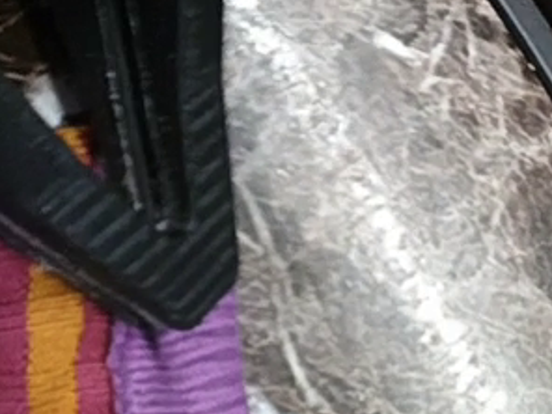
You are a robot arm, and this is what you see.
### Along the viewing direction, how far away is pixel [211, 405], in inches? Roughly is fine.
4 in.

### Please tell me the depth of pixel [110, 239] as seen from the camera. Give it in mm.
79 mm.

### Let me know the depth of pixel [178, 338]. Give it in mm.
99 mm.

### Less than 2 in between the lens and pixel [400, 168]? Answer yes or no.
No.

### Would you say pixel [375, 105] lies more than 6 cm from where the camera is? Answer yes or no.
Yes.

